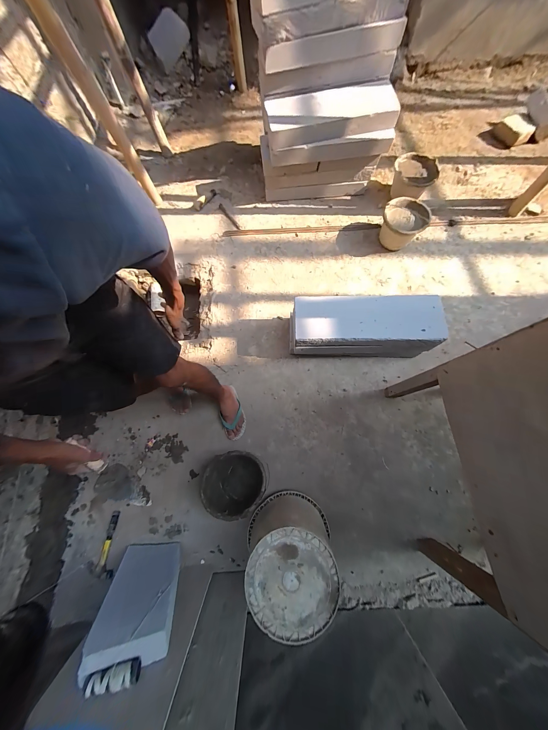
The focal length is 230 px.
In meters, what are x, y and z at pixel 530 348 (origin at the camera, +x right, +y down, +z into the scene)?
(0.507, -0.032, 0.459)

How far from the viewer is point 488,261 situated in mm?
1292

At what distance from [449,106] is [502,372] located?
235.0 centimetres

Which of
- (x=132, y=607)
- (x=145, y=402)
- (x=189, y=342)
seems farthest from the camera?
(x=189, y=342)

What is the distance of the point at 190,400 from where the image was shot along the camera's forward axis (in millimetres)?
1103

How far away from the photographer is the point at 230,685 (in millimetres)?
522

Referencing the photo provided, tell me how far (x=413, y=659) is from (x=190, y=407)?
1107 mm

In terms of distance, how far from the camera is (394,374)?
1.125m

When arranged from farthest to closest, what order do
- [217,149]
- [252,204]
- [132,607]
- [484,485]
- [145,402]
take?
[217,149] → [252,204] → [145,402] → [132,607] → [484,485]

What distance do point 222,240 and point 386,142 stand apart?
969 mm

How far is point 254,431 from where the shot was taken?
1065 mm

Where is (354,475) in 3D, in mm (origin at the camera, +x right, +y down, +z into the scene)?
(357, 488, 1028)

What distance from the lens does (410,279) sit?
128.6 centimetres

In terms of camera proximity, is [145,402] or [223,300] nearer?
[145,402]

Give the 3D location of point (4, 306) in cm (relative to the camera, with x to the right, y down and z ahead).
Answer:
(-16.4, -3.6, 14.2)

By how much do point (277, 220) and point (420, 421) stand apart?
53.55 inches

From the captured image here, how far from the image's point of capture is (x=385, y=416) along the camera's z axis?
1.088 metres

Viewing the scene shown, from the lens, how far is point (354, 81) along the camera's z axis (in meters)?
1.130

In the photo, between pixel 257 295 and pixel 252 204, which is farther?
pixel 252 204

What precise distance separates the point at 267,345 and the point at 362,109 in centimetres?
127.3

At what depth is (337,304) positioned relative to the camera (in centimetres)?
96.9

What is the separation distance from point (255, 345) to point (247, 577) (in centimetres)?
87.8

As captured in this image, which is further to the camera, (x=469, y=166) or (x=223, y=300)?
(x=469, y=166)
